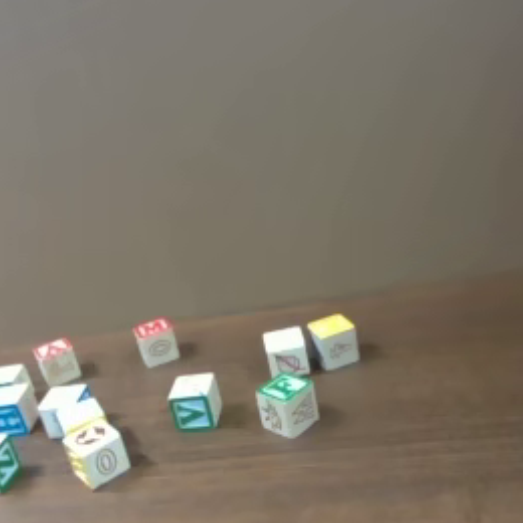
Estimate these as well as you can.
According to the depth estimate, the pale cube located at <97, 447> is 42.1 centimeters from the camera.
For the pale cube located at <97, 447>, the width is 3.4 centimeters.
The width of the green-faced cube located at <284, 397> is 3.9 centimeters.
